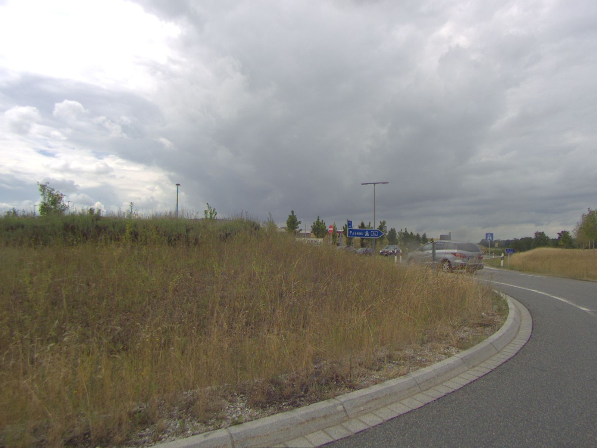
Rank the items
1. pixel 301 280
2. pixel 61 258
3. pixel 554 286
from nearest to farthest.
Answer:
pixel 61 258 → pixel 301 280 → pixel 554 286

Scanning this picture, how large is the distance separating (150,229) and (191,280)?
293cm

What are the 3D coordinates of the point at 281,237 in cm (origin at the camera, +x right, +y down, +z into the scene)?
(-51, 37, 1055)

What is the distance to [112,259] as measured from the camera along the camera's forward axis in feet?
20.6

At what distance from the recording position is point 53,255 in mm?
6879

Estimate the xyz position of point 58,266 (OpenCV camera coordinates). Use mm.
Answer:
(-4316, 725, 6480)

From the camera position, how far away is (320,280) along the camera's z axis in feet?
23.1

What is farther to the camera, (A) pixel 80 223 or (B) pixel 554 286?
(B) pixel 554 286

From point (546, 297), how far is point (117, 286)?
9882 mm

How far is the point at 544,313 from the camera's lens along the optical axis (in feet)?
24.4

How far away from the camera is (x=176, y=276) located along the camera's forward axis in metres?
5.66

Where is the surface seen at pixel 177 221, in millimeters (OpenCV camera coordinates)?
(-3360, -49, 10057)

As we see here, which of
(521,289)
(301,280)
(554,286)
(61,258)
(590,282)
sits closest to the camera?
(61,258)

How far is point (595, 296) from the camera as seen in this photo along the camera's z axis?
10.0 metres

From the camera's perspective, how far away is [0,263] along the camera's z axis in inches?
246

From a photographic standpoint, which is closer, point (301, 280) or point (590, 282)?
point (301, 280)

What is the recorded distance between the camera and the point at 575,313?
24.8ft

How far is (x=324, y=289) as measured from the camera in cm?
777

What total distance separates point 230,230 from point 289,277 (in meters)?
4.46

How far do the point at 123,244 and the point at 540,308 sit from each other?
9197 millimetres

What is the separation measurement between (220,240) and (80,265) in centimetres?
407

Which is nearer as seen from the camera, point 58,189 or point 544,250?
point 58,189

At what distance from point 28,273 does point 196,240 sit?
3995 mm
